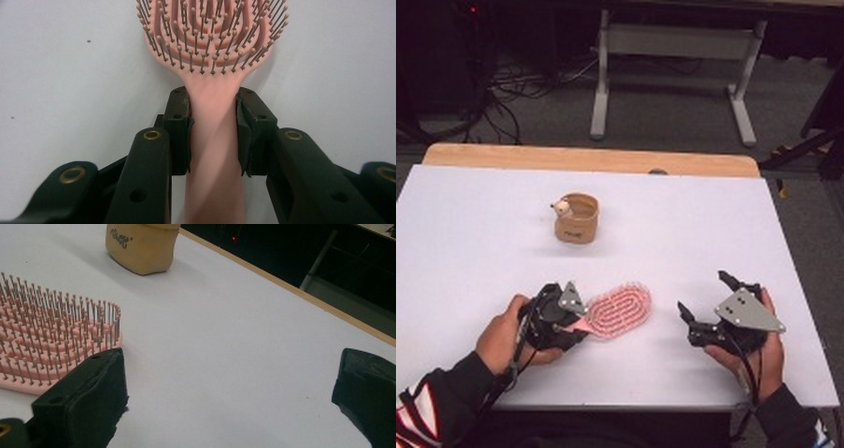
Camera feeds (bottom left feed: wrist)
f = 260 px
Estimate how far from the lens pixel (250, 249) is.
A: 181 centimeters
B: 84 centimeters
A: 181 centimeters
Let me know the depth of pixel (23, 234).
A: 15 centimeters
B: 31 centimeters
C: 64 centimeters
B: 31 centimeters
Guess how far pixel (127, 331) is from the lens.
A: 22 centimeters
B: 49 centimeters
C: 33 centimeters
A: 22 centimeters
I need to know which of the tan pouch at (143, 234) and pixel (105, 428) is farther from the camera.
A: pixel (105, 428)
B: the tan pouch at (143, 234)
B: the tan pouch at (143, 234)
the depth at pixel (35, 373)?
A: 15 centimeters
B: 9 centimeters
A: 15 centimeters
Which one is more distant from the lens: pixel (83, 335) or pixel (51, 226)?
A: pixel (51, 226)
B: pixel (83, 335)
A: pixel (51, 226)
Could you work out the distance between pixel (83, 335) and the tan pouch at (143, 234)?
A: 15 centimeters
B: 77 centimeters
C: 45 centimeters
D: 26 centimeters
A: 15 centimeters
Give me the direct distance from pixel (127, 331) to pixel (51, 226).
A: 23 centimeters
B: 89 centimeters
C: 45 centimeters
A: 23 centimeters
